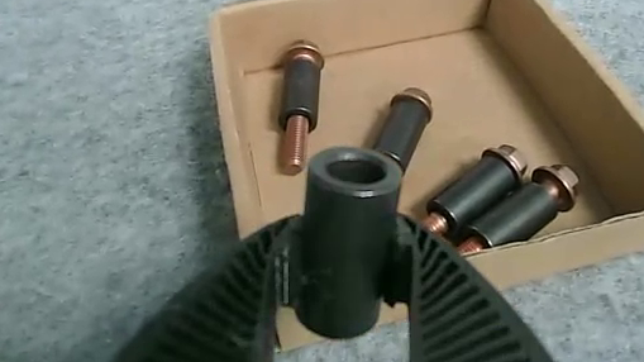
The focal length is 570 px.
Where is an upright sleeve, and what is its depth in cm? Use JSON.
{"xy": [348, 236], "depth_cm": 11.1}
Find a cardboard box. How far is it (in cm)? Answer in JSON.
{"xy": [563, 96], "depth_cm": 25.9}
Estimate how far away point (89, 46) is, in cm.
31.1
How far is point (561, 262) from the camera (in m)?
0.205
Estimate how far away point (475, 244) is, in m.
0.207
